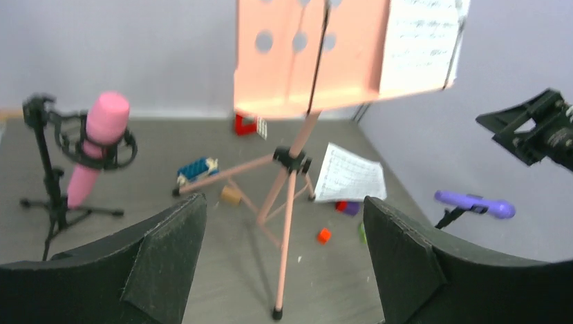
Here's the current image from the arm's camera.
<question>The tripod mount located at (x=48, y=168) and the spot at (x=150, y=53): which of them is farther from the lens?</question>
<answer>The spot at (x=150, y=53)</answer>
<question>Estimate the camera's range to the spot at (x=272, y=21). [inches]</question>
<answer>10.5 in</answer>
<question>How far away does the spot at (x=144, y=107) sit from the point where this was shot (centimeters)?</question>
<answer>86.8 cm</answer>
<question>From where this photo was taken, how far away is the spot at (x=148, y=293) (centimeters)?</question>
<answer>8.8 cm</answer>
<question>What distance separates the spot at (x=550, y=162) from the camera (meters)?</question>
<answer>0.722 m</answer>
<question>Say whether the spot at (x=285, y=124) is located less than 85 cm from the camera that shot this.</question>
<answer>Nope</answer>
